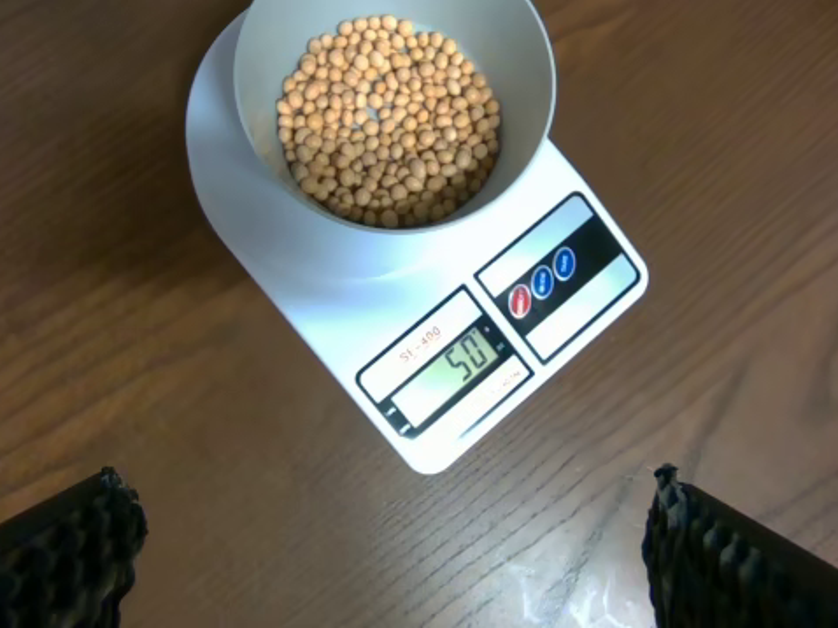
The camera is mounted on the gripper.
[INFO] side offset from the jaws to the white bowl at (391, 120) (millimeters): left 3
[INFO] L/R offset from the fingertips to the flat white scale at (486, 355) (millimeters): right 41
[INFO] end effector to the white bowl at (391, 120) axial (millimeters): 183
[INFO] fingertip advance needed to reach the flat white scale at (486, 355) (millimeters): 162
